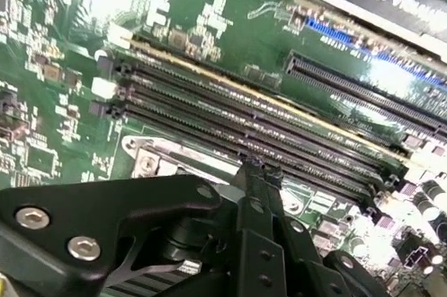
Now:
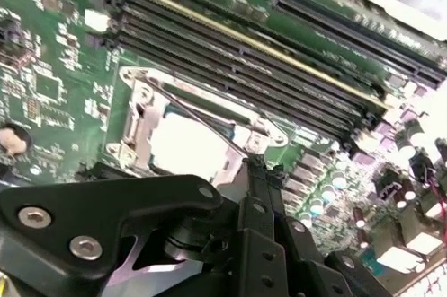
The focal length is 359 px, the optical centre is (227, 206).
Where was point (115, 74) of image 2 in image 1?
[117, 144]
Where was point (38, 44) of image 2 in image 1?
[34, 116]
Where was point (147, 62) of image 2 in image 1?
[152, 131]
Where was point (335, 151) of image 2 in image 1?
[353, 216]
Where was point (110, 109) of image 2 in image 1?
hidden
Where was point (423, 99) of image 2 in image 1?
[441, 158]
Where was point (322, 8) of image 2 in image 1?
[339, 72]
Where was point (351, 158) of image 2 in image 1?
[375, 222]
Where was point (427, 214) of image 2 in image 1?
out of view
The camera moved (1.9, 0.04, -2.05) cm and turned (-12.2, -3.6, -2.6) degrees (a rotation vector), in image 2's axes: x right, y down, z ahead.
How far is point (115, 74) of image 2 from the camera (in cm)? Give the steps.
Match in image 1: (117, 144)
Lens distortion: small
With the camera's turn undone = (117, 144) rotated by (12.2, 3.6, 2.6) degrees = (140, 58)
Disparity in x = 140 − 115 = 25 px
Pixels from centre = 140 − 227 = -87 px
Depth = (focal length × move right − pixels from centre × move ahead) ÷ disparity = (359 × 1.9 − (-87) × (-2.05)) ÷ 25 = (682.1 − 178.35) ÷ 25 = 503.75 ÷ 25 = 20.1 cm
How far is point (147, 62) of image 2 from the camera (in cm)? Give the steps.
Match in image 1: (152, 131)
Lens distortion: small
With the camera's turn undone = (152, 131) rotated by (12.2, 3.6, 2.6) degrees = (176, 44)
Disparity in x = 176 − 147 = 29 px
Pixels from centre = 176 − 227 = -51 px
Depth = (focal length × move right − pixels from centre × move ahead) ÷ disparity = (359 × 1.9 − (-51) × (-2.05)) ÷ 29 = (682.1 − 104.55) ÷ 29 = 577.55 ÷ 29 = 19.9 cm
